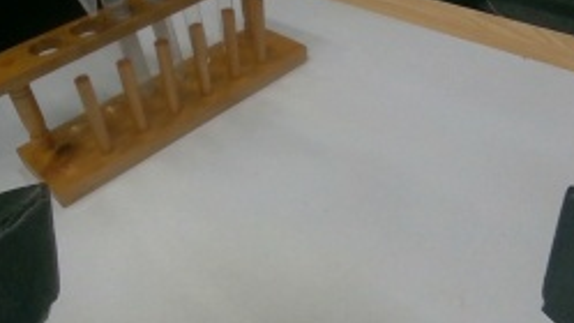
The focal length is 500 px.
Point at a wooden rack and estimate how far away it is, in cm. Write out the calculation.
Pixel: (81, 153)
Endpoints: (27, 131), (264, 23)
Span in the image = √((264 - 27)² + (131 - 23)²) = 260 px
Actual span ≈ 20.1 cm
Distance = focal length × actual span / span in the image = 500 × 20.1 / 260 = 38.7 cm
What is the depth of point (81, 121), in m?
0.379
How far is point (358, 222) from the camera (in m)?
0.302
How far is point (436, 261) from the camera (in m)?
0.276
